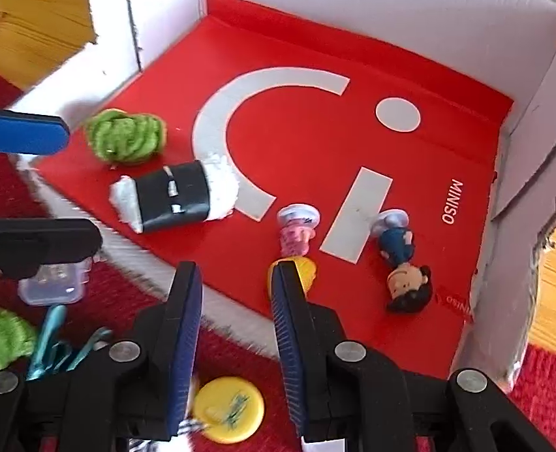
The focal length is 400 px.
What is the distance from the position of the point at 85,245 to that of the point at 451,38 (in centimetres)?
25.1

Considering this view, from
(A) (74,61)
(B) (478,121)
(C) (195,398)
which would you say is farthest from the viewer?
(B) (478,121)

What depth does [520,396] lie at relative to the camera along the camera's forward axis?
173mm

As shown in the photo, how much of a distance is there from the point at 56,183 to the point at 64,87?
0.062m

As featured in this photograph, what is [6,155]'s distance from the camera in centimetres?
22.7

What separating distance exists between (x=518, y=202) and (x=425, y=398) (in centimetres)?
17.3

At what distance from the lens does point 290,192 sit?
0.227 metres

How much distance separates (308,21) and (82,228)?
234 millimetres

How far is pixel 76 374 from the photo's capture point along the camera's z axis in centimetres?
7.0

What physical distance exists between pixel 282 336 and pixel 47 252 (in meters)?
0.078

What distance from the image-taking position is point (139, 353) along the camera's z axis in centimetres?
7.9

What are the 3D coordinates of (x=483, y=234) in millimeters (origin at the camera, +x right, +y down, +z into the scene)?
(122, 9, 217)

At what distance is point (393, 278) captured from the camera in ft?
0.586

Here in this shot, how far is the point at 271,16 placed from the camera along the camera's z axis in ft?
0.922

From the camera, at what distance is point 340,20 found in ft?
0.870

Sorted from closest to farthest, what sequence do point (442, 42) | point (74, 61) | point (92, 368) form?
1. point (92, 368)
2. point (74, 61)
3. point (442, 42)

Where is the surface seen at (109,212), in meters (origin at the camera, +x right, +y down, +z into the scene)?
(-0.090, -0.006, 0.204)

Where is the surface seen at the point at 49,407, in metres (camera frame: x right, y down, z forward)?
(-0.044, 0.038, 0.066)

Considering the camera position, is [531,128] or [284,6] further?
[284,6]

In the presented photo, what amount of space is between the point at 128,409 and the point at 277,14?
0.288m

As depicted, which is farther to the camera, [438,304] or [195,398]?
[438,304]

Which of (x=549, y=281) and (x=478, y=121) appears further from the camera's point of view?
(x=478, y=121)

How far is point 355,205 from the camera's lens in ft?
0.735
